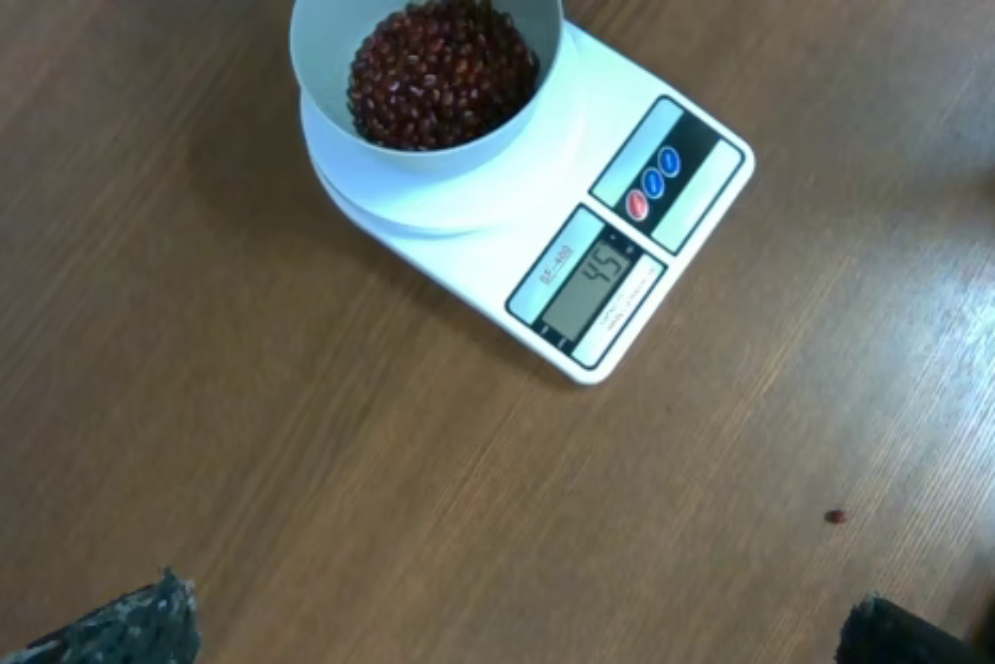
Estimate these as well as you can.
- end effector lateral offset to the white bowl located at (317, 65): 9.7 centimetres left
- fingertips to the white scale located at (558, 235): 27.7 centimetres
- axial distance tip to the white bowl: 27.7 centimetres
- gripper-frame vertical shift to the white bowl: 6.5 centimetres up
